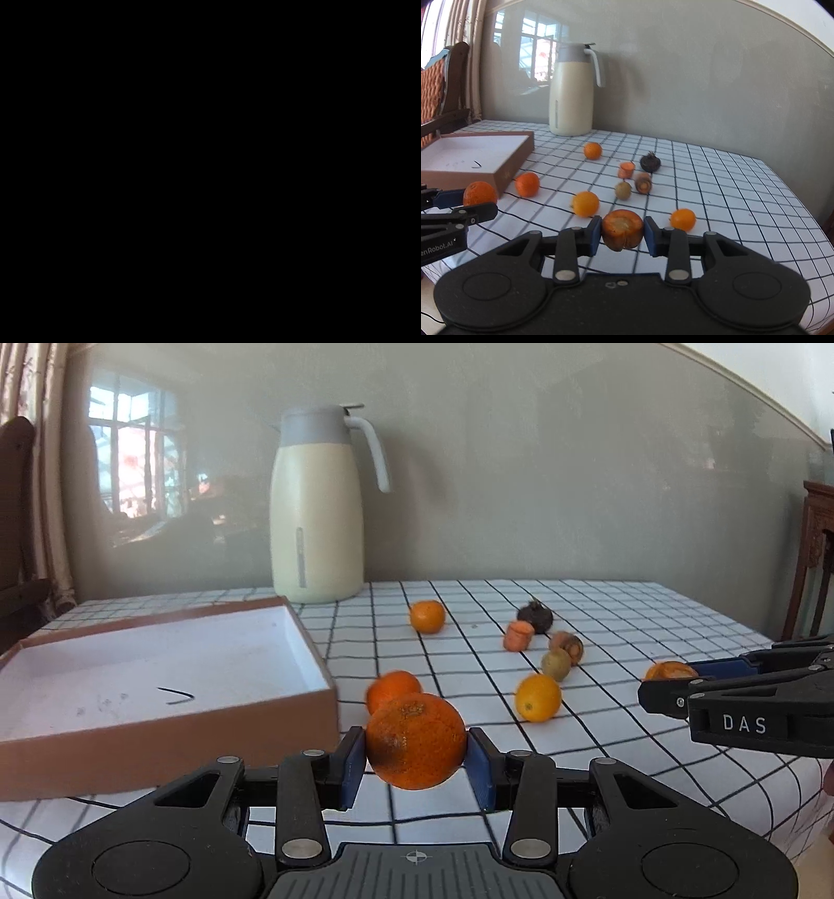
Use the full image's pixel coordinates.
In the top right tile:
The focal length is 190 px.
Operator: Need depth of the dark round root at (650, 162) from the camera.
Robot: About 0.38 m.
Operator: Is the tangerine at (480, 193) further back in the scene than the kiwi at (623, 190)?
Robot: No.
Operator: Estimate depth: the box at (508, 168).
Robot: About 0.29 m.
Operator: What is the range offset of the surface at (741, 161) behind the stubby carrot chunk at (622, 229)?
Robot: About 0.38 m.
